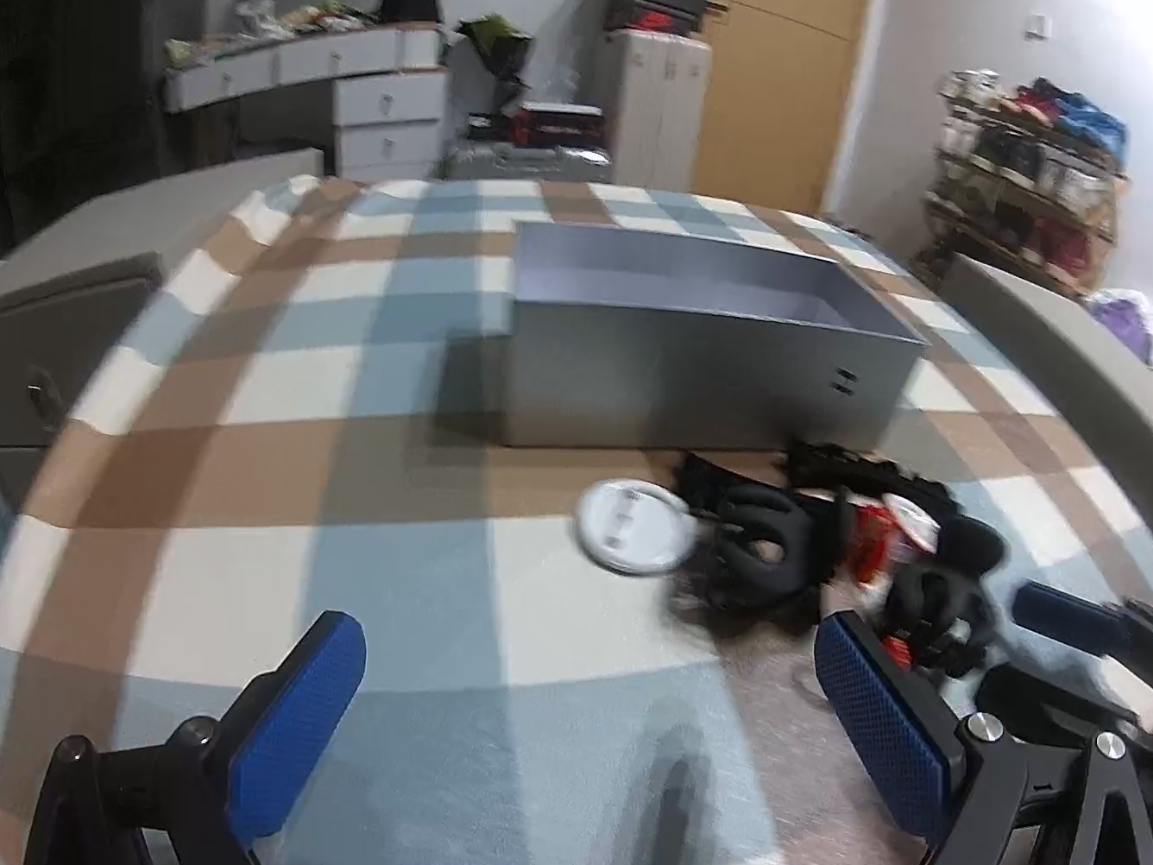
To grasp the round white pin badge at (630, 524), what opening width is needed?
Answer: 4.4 centimetres
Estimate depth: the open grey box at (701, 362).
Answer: 19.4 centimetres
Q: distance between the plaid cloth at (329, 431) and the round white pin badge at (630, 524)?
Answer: 13.2 centimetres
